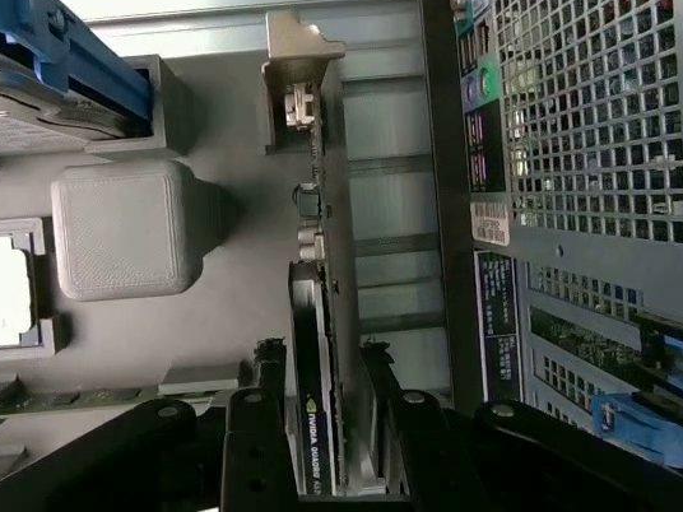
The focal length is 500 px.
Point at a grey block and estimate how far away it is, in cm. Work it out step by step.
Location: (125, 227)
Edge pixels: (140, 161), (151, 297)
Size in pixels = √((151 - 140)² + (297 - 161)²) = 136 px
Actual size ≈ 2.9 cm
Distance from the camera = focal length · actual size / size in pixels = 500 · 2.9 / 136 = 10.7 cm
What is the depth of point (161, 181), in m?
0.10
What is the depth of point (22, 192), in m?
0.24
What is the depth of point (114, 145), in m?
0.20
